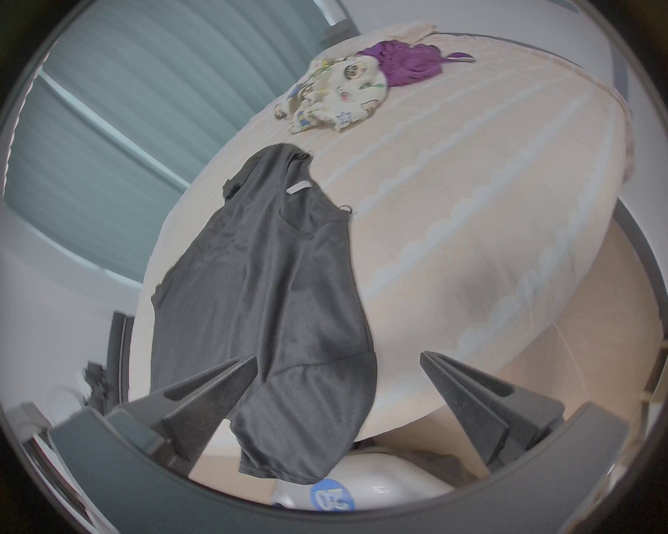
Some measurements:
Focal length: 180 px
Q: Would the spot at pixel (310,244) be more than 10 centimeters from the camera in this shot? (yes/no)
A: yes
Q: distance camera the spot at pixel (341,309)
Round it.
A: Close to 14 centimeters.
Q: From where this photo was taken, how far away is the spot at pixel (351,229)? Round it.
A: Looks like 18 centimeters.
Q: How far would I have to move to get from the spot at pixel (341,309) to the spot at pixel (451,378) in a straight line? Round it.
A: Close to 9 centimeters.
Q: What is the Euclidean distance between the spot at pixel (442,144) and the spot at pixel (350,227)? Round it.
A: Estimated: 15 centimeters.
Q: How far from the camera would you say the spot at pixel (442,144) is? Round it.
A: The depth is 16 centimeters.
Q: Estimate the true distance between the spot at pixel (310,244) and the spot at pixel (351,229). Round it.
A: Somewhere around 5 centimeters.
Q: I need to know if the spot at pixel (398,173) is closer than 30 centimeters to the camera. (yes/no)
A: yes
